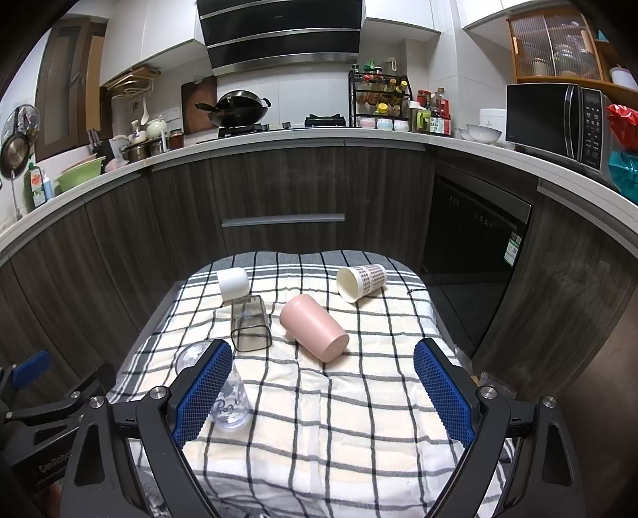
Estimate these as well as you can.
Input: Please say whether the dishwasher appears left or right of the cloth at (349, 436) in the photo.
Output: right
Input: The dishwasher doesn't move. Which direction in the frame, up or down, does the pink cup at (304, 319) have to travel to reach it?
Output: up
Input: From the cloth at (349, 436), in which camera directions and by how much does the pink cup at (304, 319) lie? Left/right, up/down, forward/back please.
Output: left 6.3 centimeters, up 14.0 centimeters, forward 11.5 centimeters
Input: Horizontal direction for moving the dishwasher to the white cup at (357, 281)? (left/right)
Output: left
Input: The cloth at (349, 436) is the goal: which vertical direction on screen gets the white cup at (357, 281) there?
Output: down
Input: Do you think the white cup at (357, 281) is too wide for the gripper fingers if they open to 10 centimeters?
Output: no
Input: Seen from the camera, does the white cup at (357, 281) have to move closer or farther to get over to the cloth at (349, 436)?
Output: closer
